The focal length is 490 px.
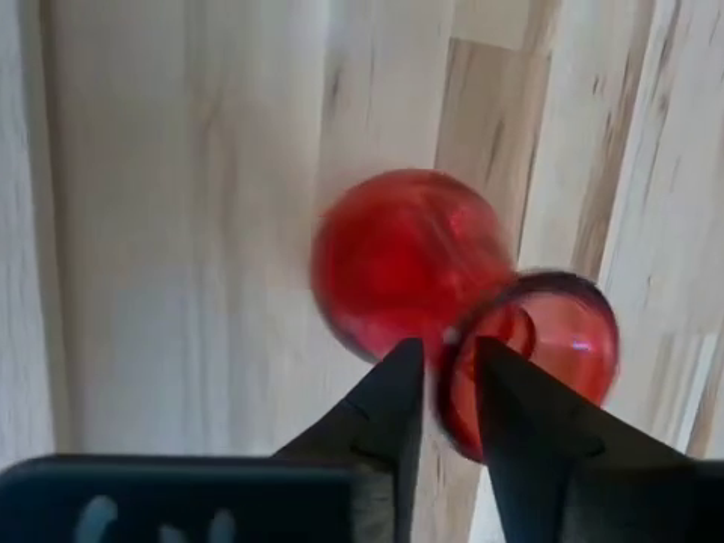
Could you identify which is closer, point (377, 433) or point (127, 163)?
point (377, 433)

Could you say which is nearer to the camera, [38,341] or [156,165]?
[38,341]

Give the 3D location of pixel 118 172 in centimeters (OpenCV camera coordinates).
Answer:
(-7.7, -3.1, 16.3)

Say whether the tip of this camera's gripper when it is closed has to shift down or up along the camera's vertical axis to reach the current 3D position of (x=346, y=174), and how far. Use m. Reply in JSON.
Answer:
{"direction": "up", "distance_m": 0.055}

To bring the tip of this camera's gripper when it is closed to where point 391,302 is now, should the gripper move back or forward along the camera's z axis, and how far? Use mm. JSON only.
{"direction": "forward", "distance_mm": 37}

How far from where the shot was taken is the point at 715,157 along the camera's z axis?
0.704ft

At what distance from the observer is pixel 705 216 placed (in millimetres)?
222

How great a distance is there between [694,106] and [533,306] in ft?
0.573

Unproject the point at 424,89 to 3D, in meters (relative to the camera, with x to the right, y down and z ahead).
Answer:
(0.023, -0.067, 0.178)

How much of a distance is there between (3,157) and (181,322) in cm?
7.8

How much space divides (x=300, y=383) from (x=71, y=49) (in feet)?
0.438

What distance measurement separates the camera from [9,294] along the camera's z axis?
0.406 ft

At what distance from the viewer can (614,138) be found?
20.0 centimetres

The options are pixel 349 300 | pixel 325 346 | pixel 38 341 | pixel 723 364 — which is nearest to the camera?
pixel 38 341

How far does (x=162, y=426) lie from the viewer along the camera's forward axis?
18.8 cm

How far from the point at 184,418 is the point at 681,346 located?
0.239 meters

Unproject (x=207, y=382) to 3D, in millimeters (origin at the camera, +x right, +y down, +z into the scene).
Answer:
(-57, 41, 188)

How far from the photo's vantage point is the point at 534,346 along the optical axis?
0.105 m

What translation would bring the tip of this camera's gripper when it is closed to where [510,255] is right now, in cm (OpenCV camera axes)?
(4.2, -2.7, 9.4)

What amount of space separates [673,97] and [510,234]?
97mm

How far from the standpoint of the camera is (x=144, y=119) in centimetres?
16.1

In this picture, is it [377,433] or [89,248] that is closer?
[377,433]

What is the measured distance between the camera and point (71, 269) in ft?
0.550

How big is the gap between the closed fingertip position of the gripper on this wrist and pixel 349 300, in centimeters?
5.8

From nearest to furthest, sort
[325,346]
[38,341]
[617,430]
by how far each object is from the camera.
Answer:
[617,430] → [38,341] → [325,346]

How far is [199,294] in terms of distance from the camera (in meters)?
0.179

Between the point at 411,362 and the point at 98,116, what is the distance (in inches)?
5.13
